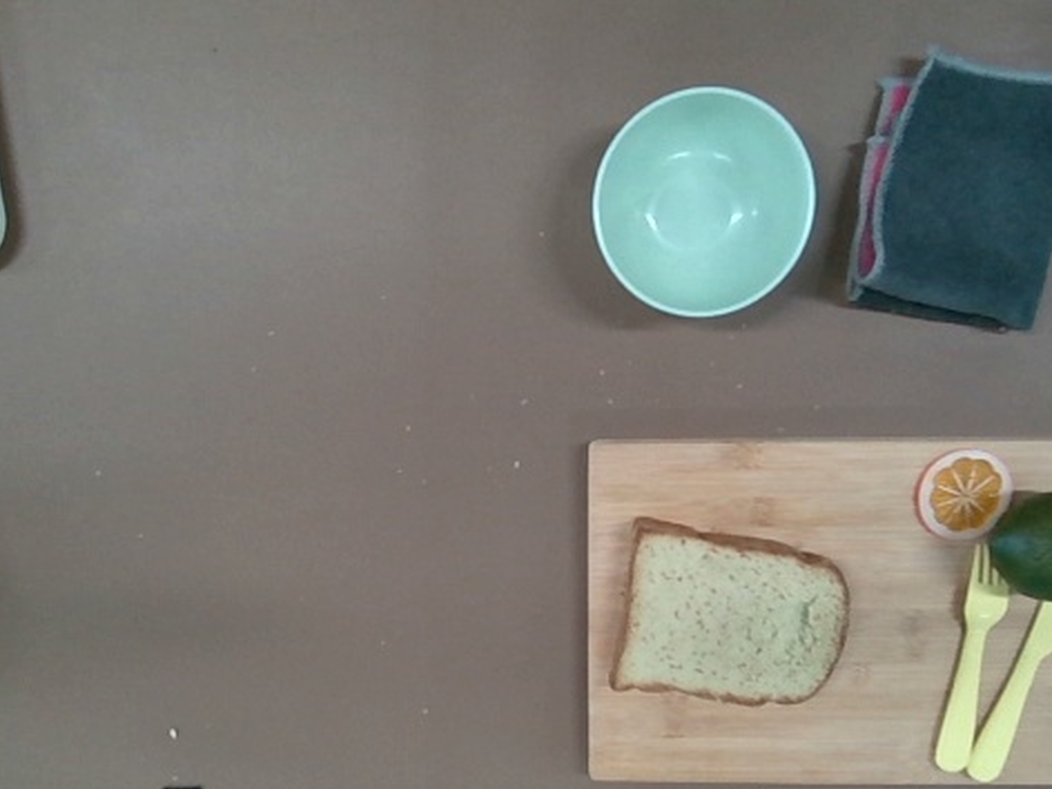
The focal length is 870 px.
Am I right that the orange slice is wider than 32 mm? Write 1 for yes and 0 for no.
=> 1
